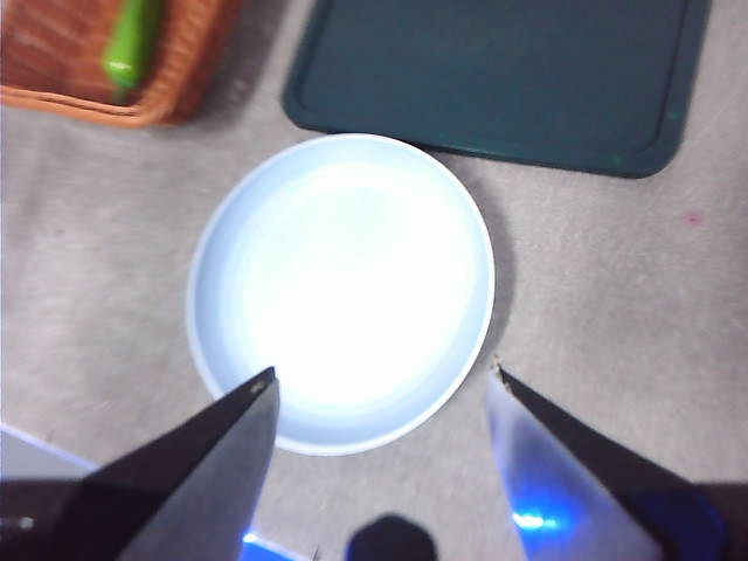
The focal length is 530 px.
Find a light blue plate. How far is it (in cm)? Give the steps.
Location: (339, 288)
Edges: (223, 201), (462, 383)
Size in the image = sqrt((462 - 223)**2 + (383 - 201)**2) = 300 px
Real size ~ 19.8 cm
Depth = focal length * real size / size in the image = 530 * 19.8 / 300 = 35.0 cm
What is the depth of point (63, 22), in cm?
43.4
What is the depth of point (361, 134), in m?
0.335
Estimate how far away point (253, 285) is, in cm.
36.2
